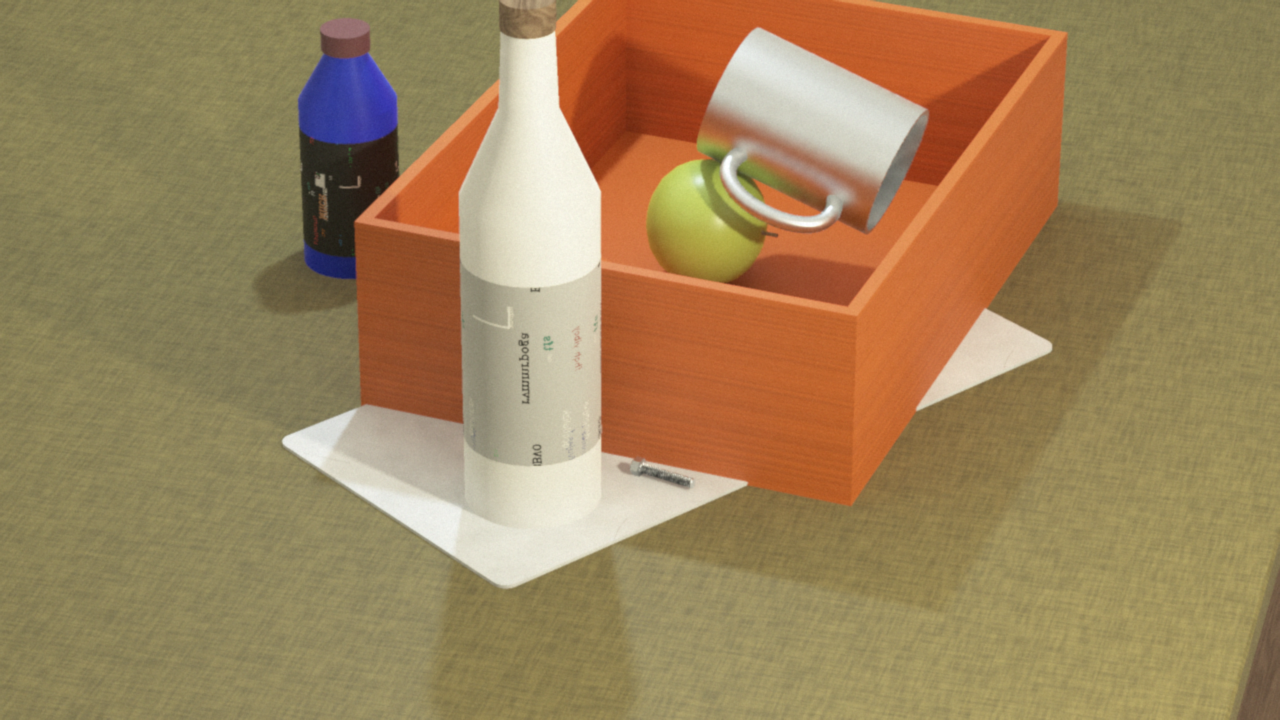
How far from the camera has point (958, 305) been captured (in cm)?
241.2

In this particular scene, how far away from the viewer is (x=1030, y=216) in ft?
8.32

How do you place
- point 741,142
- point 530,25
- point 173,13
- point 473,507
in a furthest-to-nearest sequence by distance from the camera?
point 173,13, point 741,142, point 473,507, point 530,25

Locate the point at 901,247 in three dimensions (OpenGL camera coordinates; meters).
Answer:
(0.146, 0.063, -2.285)

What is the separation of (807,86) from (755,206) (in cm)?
7.9

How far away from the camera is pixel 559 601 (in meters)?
2.19

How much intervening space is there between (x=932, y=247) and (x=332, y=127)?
0.38 meters

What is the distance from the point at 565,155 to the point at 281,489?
0.893 feet

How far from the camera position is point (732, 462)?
2.29 meters

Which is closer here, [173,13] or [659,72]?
[659,72]

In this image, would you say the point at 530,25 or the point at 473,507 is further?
the point at 473,507

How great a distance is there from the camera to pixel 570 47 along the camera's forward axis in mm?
2559

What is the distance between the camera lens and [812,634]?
2.16 meters

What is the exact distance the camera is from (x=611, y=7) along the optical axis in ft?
8.58

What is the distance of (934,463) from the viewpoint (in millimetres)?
2313

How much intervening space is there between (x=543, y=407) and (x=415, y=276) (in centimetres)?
14.7

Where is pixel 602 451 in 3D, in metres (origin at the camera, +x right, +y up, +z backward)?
(-0.021, -0.052, -2.319)
